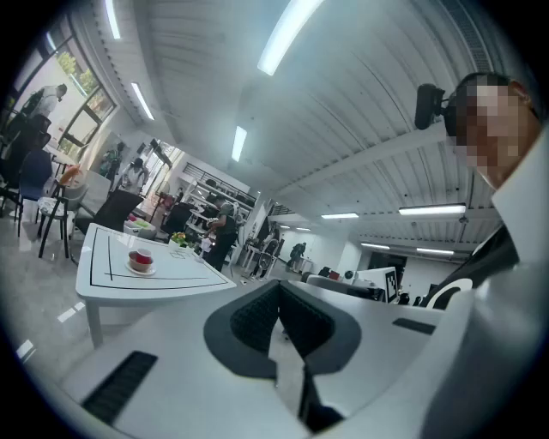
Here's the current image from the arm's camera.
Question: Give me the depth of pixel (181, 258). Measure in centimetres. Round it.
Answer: That's 75 cm.

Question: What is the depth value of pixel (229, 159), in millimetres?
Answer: Somewhere near 3554 mm.

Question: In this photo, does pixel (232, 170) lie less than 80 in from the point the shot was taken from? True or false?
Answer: False

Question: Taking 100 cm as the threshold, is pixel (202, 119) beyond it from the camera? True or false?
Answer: True

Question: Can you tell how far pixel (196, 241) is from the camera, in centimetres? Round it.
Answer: About 247 cm from the camera.

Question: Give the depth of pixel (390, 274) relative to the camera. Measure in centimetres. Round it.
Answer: Roughly 17 cm.

